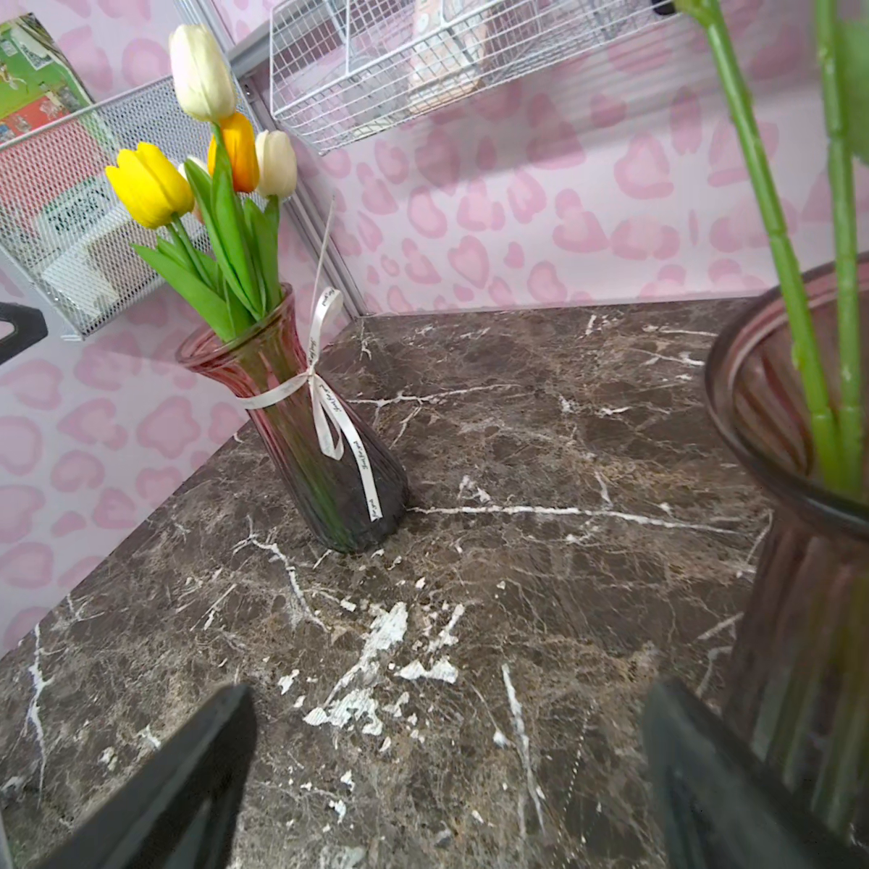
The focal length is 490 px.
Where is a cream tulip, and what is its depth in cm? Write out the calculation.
Location: (206, 88)
Opposite edges: (174, 83), (226, 62)
Size in the image = √((226 − 174)² + (83 − 62)²) = 56 px
Actual size ≈ 3.3 cm
Distance from the camera = focal length × actual size / size in the image = 490 × 3.3 / 56 = 28.9 cm
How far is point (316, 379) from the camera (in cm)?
38.8
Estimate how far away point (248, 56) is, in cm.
66.3
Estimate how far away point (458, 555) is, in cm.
40.9
